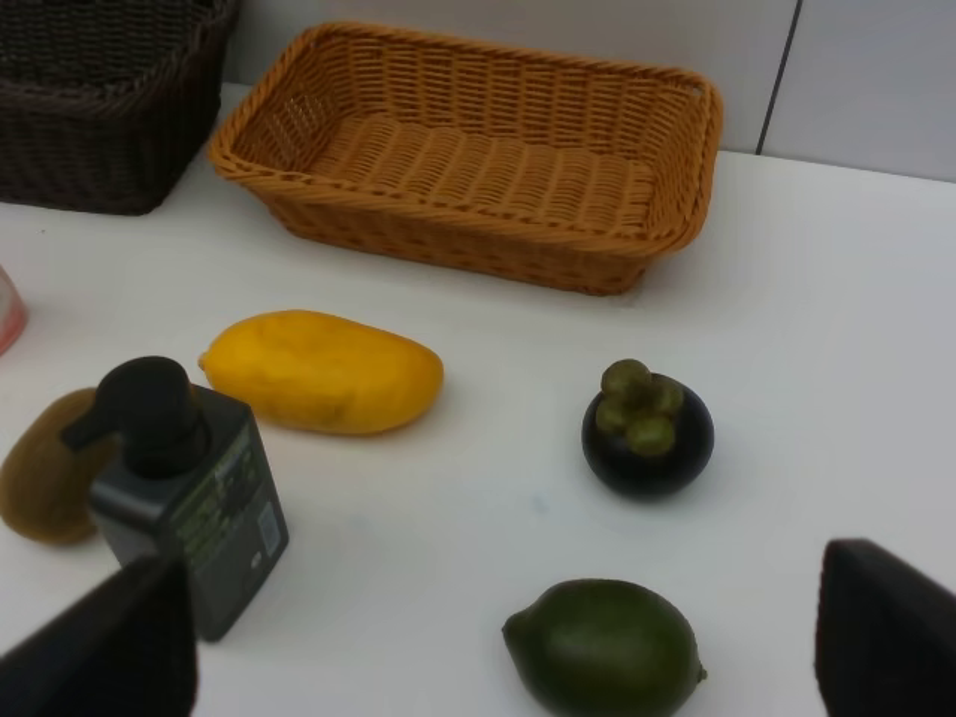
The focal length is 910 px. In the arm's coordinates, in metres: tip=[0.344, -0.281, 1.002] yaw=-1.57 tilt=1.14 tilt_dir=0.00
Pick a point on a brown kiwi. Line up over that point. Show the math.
Brown kiwi: at (45, 478)
Spot straight below the gripper: below the image
Error right in the image ≈ -0.186 m
Error up in the image ≈ 0.181 m
Image right, in the arm's axes = (cos(yaw), sin(yaw)) = (cos(-1.57), sin(-1.57)) = (0.001, -1.000)
Image up, in the arm's axes = (-sin(yaw), cos(yaw)) = (1.000, 0.001)
Move = error right × image right + error up × image up = -0.186 × (0.001, -1.000) + 0.181 × (1.000, 0.001) = (0.181, 0.186) m
Goal = tip + move = (0.344, -0.281) + (0.181, 0.186) = (0.525, -0.095) m
Length of the move = √(0.181² + 0.186²) = 0.260 m
Lined up before the move (within 0.02 m)? 0.260 ≥ 0.02, so no
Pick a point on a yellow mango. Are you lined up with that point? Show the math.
Yellow mango: at (309, 369)
Spot straight below the gripper: below the image
Error right in the image ≈ -0.077 m
Error up in the image ≈ 0.246 m
Image right, in the arm's axes = (cos(yaw), sin(yaw)) = (cos(-1.57), sin(-1.57)) = (0.001, -1.000)
Image up, in the arm's axes = (-sin(yaw), cos(yaw)) = (1.000, 0.001)
Move = error right × image right + error up × image up = -0.077 × (0.001, -1.000) + 0.246 × (1.000, 0.001) = (0.246, 0.077) m
Goal = tip + move = (0.344, -0.281) + (0.246, 0.077) = (0.590, -0.204) m
Length of the move = √(0.246² + 0.077²) = 0.258 m
Lined up (within 0.02 m)? 0.258 ≥ 0.02, so no
